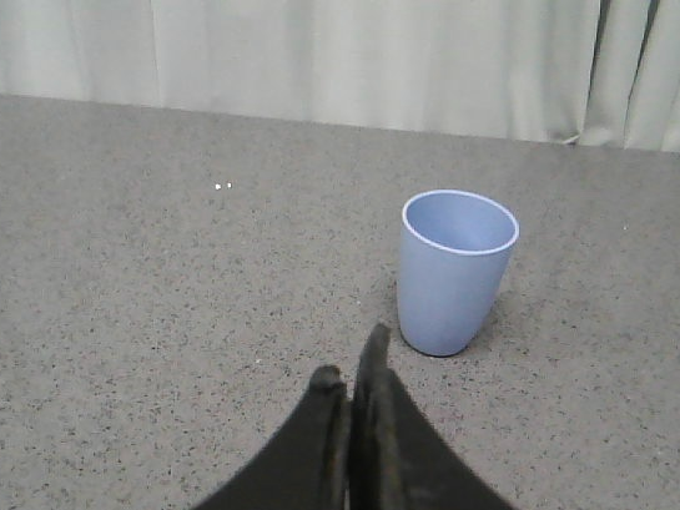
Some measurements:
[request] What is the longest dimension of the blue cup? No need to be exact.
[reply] Best guess, 12 centimeters.
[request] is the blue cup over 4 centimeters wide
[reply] yep
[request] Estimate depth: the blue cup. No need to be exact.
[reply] It's 46 centimeters away.
